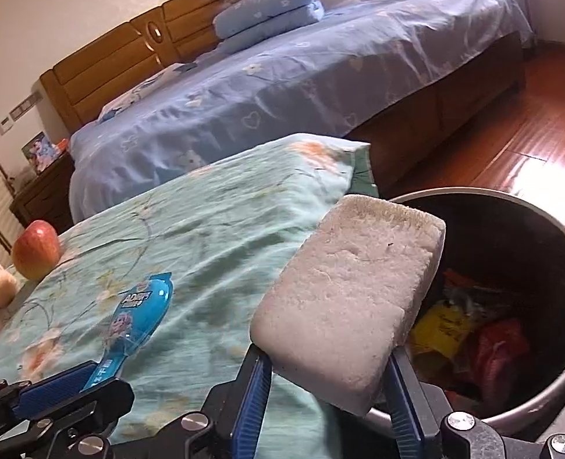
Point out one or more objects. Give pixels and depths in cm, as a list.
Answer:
- white sponge block [351, 305]: 11.0 cm
- apple [35, 249]: 44.3 cm
- blue bed [316, 84]: 73.8 cm

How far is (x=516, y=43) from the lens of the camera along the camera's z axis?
1.170 meters

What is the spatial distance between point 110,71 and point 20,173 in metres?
0.931

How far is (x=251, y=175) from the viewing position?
0.389m

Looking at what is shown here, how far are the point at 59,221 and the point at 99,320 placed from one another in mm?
2126

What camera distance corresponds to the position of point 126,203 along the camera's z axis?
1.696 ft

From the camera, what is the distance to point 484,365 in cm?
23.8

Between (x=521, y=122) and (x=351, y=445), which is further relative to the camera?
(x=521, y=122)

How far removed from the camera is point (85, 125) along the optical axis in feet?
6.954

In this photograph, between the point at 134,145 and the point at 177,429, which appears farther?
the point at 134,145

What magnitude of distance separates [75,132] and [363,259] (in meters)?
2.575

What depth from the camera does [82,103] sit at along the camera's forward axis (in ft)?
6.907

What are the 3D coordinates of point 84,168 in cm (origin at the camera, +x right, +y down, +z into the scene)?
(-42.0, -13.4, 66.7)

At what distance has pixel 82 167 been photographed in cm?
68.1

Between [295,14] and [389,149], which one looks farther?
[295,14]

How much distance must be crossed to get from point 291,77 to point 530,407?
2.390 feet

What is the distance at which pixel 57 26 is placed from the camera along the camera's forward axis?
188.7 centimetres

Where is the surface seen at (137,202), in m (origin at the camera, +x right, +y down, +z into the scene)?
(-0.213, -0.043, 0.497)
